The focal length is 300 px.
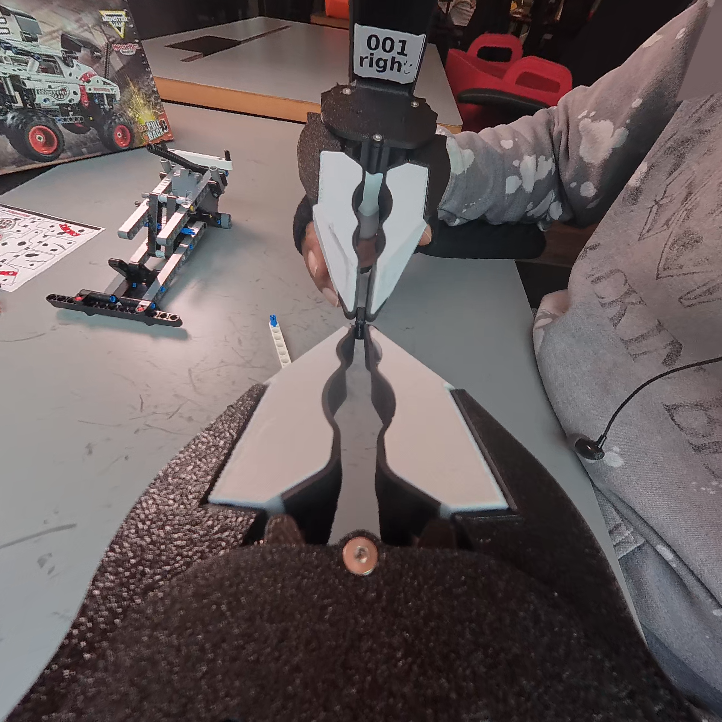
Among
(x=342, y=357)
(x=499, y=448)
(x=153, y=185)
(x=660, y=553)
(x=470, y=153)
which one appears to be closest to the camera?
(x=499, y=448)

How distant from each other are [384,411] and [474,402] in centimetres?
3.1

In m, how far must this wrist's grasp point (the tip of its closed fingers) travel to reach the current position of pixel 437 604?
0.119

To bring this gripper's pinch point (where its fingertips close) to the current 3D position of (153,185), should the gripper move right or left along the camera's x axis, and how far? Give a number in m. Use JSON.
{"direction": "left", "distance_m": 0.259}

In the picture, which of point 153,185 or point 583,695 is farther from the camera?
point 153,185

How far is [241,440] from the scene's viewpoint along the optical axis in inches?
3.07

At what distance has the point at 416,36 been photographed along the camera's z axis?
16.6 cm

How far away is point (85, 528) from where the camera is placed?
15.6cm

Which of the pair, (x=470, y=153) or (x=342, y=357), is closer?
(x=342, y=357)

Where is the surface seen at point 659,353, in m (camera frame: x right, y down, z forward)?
(0.183, -0.005, 0.186)

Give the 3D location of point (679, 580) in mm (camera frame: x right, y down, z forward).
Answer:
(181, 125, 172)

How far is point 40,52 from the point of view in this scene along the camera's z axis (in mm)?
328

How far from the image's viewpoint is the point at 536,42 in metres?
3.081

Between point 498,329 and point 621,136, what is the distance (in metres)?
0.199

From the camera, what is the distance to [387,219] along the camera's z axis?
6.46 inches

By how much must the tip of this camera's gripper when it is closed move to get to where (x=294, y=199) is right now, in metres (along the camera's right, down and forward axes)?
(-0.087, -0.195, 0.241)

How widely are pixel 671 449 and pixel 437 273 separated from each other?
231 mm

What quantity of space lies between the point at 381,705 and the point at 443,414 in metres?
0.060

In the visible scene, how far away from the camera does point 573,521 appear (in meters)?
0.061

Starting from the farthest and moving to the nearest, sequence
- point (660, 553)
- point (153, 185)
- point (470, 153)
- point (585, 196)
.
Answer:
point (153, 185) → point (585, 196) → point (470, 153) → point (660, 553)

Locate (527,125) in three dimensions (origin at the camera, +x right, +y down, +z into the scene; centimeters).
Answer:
(17.5, -24.8, 31.9)

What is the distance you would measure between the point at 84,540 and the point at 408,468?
18.4 cm

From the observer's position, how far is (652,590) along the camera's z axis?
6.85 inches

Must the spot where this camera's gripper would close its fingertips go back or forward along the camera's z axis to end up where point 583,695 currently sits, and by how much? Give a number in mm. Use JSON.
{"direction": "back", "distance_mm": 114}

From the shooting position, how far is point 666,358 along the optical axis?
7.21 inches

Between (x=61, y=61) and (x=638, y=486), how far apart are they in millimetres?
667

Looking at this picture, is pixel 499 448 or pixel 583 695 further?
pixel 499 448
